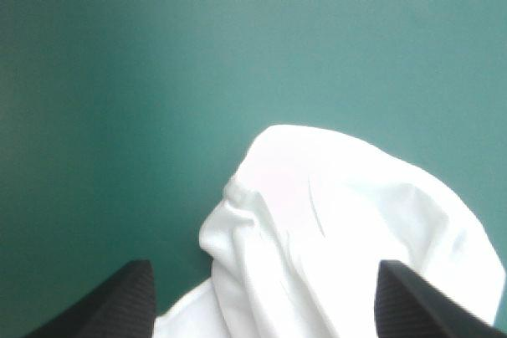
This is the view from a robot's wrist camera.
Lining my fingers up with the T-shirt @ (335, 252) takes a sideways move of 35 mm right.
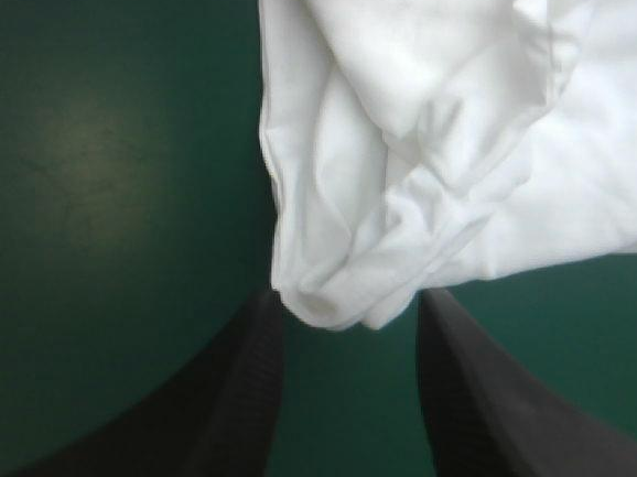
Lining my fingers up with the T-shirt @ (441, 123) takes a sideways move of 27 mm right.
